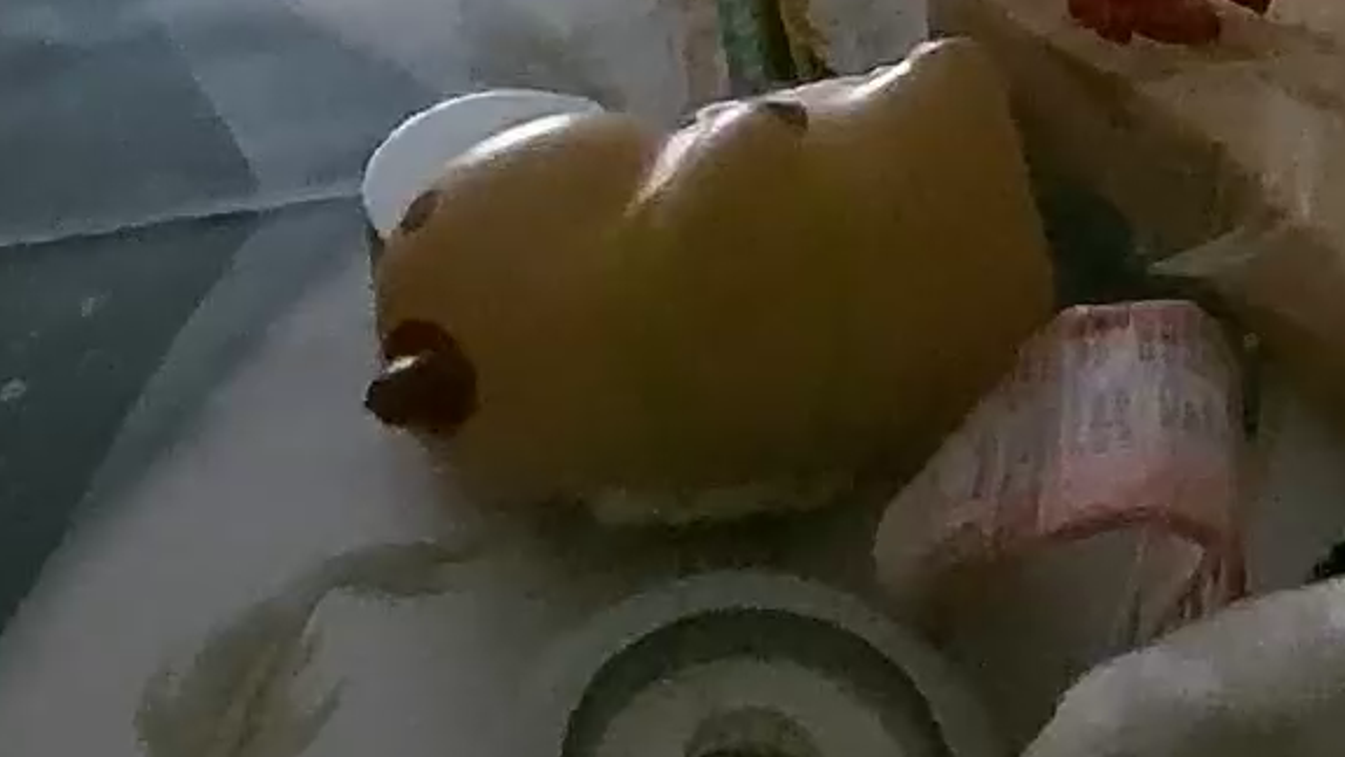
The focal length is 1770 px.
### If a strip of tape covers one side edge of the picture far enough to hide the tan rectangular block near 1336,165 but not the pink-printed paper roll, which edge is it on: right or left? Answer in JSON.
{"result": "right"}

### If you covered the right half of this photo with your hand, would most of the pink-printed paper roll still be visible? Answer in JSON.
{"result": "no"}

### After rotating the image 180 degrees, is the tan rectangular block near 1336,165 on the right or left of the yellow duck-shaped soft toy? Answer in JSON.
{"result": "left"}

